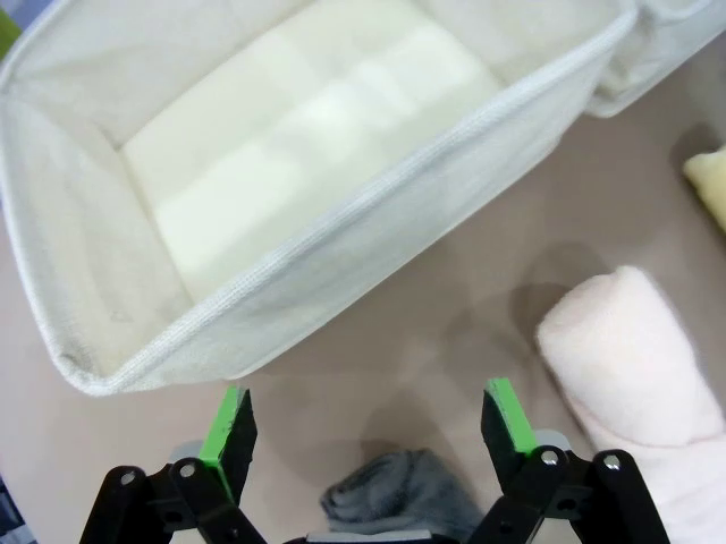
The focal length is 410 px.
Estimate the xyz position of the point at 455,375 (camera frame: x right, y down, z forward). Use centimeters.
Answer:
(5.8, 5.9, 24.3)

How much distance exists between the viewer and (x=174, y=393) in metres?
0.258

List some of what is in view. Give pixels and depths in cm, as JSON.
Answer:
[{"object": "dark grey towel", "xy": [391, 496], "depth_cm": 18.0}]

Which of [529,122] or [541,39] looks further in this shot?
[541,39]

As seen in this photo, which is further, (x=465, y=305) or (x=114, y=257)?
(x=465, y=305)

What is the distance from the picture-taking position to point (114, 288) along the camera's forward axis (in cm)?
18.6

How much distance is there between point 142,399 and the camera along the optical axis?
260 millimetres

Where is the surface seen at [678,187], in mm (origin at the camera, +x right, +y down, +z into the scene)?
(239, -69, 238)

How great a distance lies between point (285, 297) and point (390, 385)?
123 millimetres

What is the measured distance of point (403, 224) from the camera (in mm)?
160

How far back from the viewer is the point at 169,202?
27.1cm

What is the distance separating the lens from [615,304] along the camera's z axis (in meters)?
0.176

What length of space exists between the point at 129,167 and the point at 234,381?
182 mm

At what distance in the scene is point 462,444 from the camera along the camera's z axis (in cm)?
23.7

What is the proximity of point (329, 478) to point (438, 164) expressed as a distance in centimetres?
20.6

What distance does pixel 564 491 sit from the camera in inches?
3.27

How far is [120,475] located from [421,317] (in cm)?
19.3
